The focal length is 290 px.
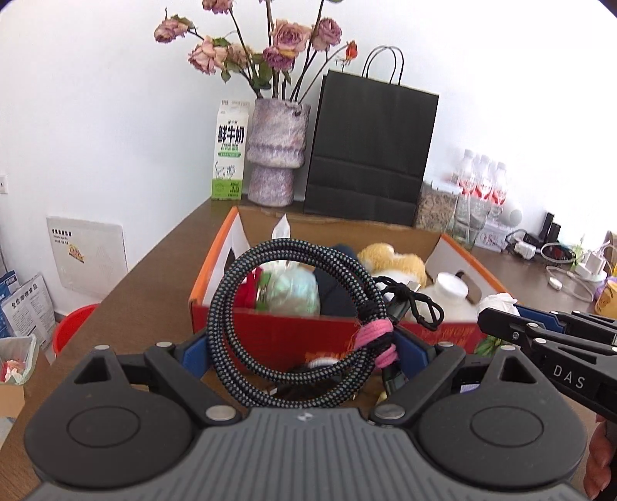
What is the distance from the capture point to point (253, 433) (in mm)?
52

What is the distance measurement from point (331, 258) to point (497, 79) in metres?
0.83

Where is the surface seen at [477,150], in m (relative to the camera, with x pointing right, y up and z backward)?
(0.475, 0.296, -0.654)

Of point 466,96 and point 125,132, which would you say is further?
point 125,132

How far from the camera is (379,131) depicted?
56.3 centimetres

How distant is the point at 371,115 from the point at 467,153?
0.969 ft

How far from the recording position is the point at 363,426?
0.178 feet

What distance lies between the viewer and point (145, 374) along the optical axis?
0.08 m

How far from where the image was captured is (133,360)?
0.08 m

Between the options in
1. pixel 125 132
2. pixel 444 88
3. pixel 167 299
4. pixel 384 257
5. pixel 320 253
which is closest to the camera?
pixel 320 253

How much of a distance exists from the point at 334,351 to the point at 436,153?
65.6cm

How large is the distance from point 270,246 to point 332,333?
0.10 m

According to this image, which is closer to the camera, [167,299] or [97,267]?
[167,299]

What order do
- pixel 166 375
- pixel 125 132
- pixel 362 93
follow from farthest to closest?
pixel 125 132 > pixel 362 93 > pixel 166 375

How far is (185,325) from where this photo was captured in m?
0.27

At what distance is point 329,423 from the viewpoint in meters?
0.06

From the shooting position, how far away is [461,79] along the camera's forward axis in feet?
1.87

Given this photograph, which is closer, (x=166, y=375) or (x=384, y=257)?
(x=166, y=375)

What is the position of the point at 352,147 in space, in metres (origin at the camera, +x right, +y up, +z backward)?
(0.099, 0.237, -0.580)

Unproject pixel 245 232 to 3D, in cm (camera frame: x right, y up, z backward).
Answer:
(-8.8, 3.6, -40.8)

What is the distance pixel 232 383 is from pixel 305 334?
94 mm

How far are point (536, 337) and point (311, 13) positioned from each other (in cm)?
76.9

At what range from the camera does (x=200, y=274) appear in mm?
224
